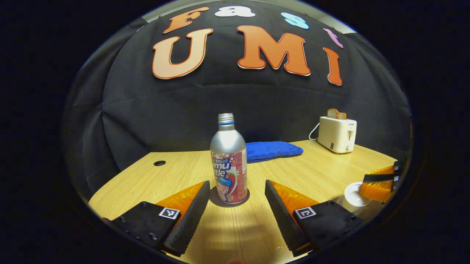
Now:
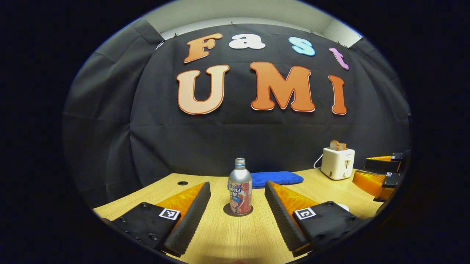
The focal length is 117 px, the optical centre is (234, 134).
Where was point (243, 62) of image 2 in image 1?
[230, 26]
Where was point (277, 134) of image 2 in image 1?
[269, 98]
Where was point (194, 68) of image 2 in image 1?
[173, 36]
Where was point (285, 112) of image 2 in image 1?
[277, 72]
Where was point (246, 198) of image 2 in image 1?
[240, 178]
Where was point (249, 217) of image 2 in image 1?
[245, 207]
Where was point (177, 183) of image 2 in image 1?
[154, 164]
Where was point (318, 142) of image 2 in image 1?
[314, 111]
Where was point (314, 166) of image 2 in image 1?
[309, 137]
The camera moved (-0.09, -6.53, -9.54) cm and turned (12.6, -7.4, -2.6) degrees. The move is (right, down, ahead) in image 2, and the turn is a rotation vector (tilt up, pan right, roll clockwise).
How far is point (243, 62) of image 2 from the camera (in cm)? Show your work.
Match in image 1: (230, 26)
Lens distortion: too large to triangulate
Depth ~ 53.4 cm
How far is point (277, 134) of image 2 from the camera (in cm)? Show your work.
Match in image 1: (269, 98)
Lens distortion: too large to triangulate
Depth ~ 56.1 cm
